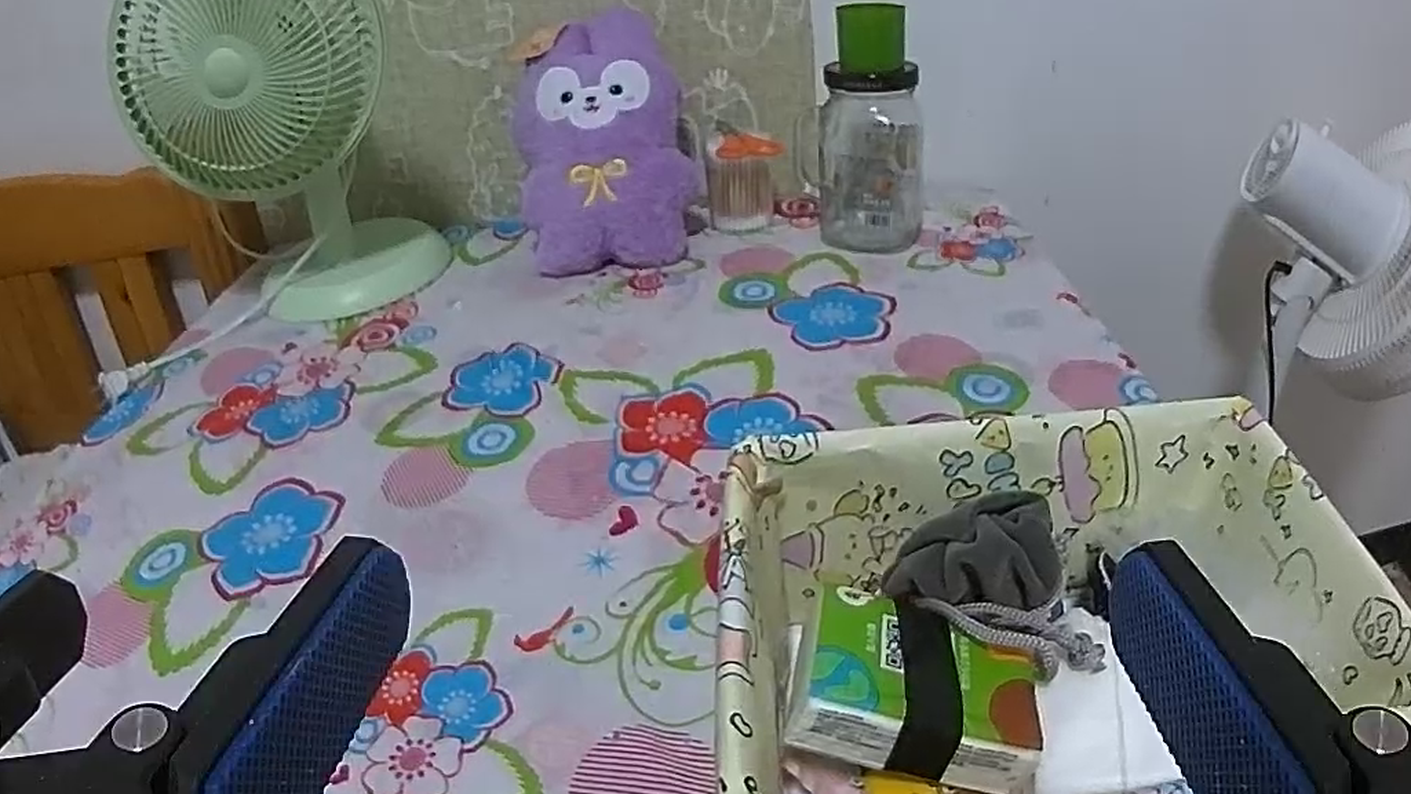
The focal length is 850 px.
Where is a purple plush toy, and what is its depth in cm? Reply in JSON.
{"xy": [606, 190], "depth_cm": 63.6}
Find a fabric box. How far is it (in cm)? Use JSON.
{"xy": [820, 507], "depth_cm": 29.0}
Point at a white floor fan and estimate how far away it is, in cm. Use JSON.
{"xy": [1402, 235], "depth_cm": 61.4}
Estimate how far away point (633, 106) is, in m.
0.65
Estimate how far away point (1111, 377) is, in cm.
48.4
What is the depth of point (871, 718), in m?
0.21
